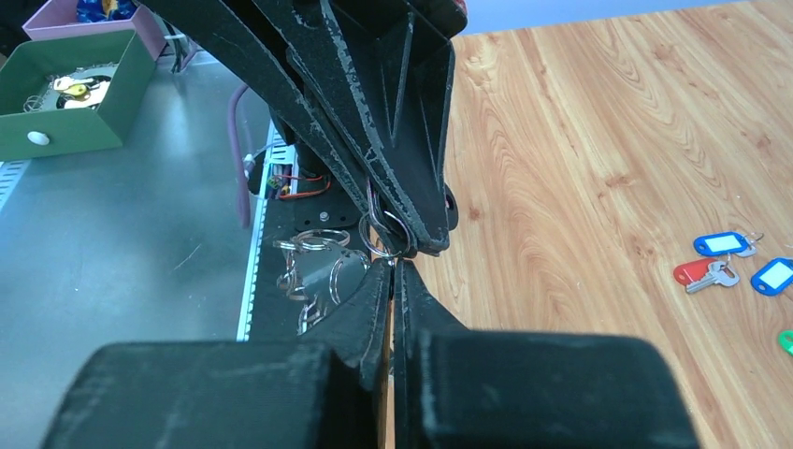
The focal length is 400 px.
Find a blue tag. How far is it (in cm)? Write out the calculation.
Location: (714, 245)
Edges: (695, 248), (745, 240)
Apparent size = √((745 - 695)² + (248 - 240)²) = 51 px
Actual size ≈ 4.8 cm
Distance = focal length × actual size / apparent size = 400 × 4.8 / 51 = 37.6 cm
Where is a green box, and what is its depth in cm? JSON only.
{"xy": [80, 130], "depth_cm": 52.0}
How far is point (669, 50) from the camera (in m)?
0.568
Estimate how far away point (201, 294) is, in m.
0.412
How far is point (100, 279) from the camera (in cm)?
43.4
